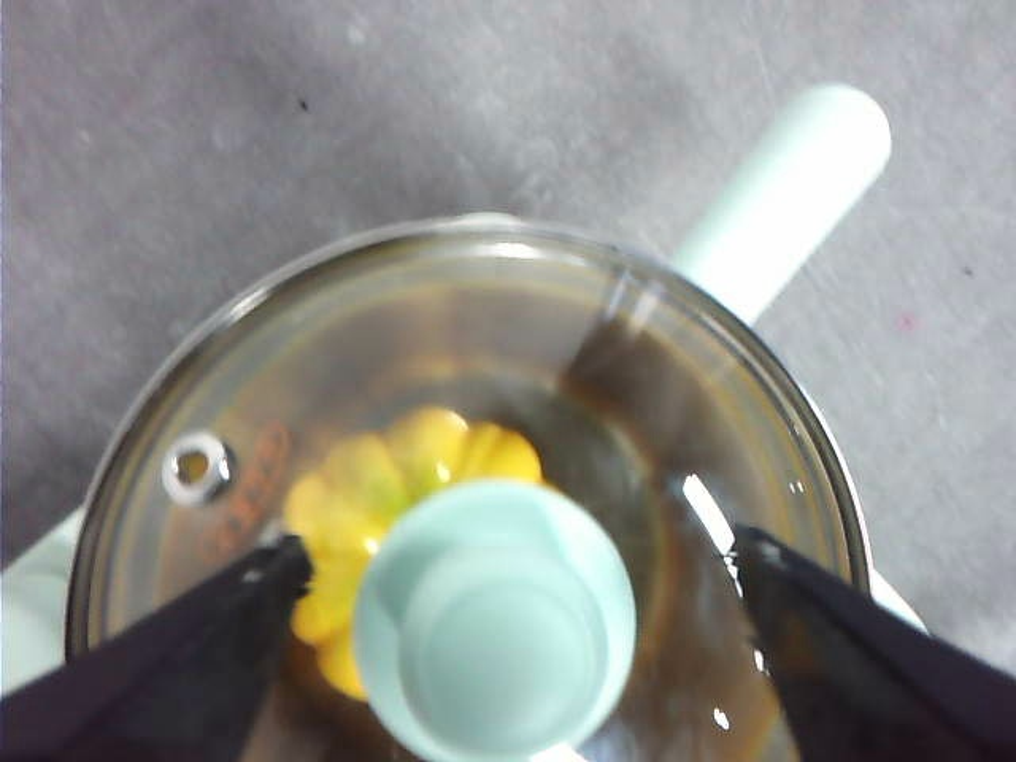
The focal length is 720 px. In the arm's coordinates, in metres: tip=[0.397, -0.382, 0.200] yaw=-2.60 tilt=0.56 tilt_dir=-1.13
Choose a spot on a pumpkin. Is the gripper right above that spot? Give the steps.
Pumpkin: pixel (383, 508)
Going straight down, the gripper lands at: (525, 555)
Offset right in the image: about -0.028 m
Offset up in the image: about 0.009 m
Image right, in the arm's axes = (cos(yaw), sin(yaw)) = (cos(-2.60), sin(-2.60)) = (-0.857, -0.516)
Image up, in the arm's axes = (-sin(yaw), cos(yaw)) = (0.516, -0.857)
Move = offset right * image right + offset up * image up = -0.028 * (-0.857, -0.516) + 0.009 * (0.516, -0.857) = (0.029, 0.007) m
Goal = tip + move = (0.397, -0.382) + (0.029, 0.007) = (0.426, -0.375) m
Length of the move = sqrt(0.029^2 + 0.007^2) = 0.030 m
Lined up (within 0.02 m)? 0.030 >= 0.02, so no
